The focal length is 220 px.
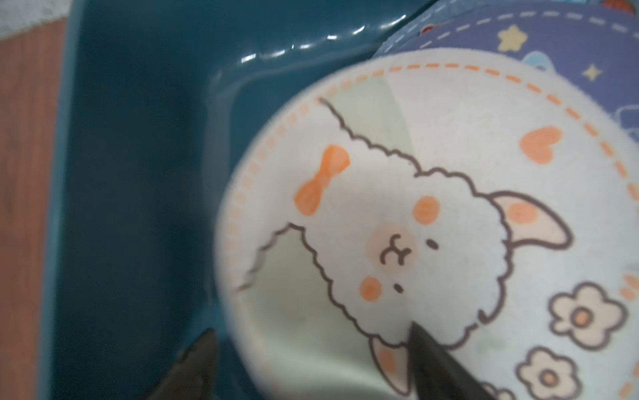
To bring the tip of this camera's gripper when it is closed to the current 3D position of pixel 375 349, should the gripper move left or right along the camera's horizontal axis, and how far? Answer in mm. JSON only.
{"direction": "right", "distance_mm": 24}

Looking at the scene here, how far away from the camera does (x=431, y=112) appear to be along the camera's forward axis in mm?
95

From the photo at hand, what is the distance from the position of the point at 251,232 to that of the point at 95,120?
0.265ft

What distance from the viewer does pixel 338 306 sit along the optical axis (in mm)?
93

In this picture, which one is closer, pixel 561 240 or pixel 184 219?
pixel 561 240

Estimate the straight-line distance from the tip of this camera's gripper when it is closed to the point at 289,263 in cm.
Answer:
2.9

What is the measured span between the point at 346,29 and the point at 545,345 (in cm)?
16.2

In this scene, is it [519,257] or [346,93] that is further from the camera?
[346,93]

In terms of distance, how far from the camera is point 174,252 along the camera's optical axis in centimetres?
13.1

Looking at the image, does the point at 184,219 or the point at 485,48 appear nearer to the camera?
the point at 485,48

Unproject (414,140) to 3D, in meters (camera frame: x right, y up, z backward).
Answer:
(0.042, 0.025, -0.095)

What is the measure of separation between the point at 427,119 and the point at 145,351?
16.9cm

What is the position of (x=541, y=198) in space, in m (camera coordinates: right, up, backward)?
(0.083, 0.002, -0.082)

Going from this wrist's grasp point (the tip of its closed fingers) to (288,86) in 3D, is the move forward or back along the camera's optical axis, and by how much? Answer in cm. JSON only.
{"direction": "forward", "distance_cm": 4.3}

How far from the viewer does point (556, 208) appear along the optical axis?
8.0 centimetres

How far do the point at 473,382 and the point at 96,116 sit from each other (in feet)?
0.547

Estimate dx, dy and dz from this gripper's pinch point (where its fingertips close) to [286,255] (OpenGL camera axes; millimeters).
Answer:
(-13, 29, -4)

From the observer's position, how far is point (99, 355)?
0.094 metres

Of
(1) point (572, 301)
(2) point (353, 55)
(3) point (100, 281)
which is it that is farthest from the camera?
(2) point (353, 55)

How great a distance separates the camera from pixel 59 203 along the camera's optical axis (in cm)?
8.6

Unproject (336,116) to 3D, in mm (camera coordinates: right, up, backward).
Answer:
(10, 38, -103)

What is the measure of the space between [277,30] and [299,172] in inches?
3.37

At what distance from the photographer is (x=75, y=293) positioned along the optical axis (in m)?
0.088

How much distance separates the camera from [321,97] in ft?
0.349

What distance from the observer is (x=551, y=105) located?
3.33 inches

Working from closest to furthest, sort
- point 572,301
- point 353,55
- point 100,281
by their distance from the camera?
point 572,301
point 100,281
point 353,55

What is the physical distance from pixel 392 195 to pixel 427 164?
0.72 inches
